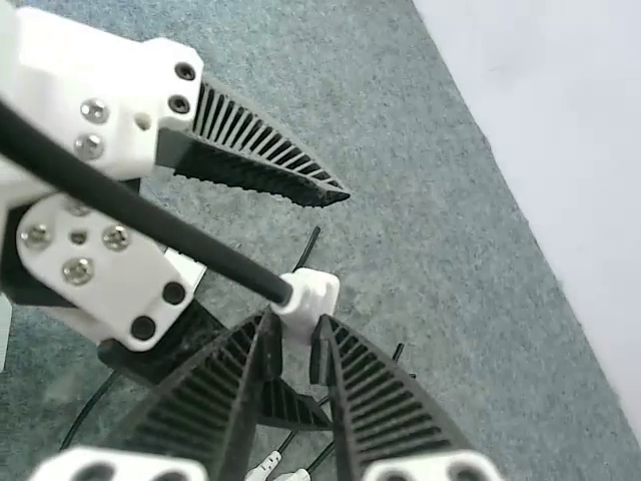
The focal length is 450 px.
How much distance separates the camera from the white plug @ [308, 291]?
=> ~12.5 centimetres
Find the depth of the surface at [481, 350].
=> ~41.4 centimetres
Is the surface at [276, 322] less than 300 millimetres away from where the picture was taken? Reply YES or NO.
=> YES
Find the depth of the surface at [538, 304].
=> ~46.7 centimetres
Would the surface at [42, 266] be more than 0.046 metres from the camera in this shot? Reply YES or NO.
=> YES
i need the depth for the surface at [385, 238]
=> ~41.9 centimetres
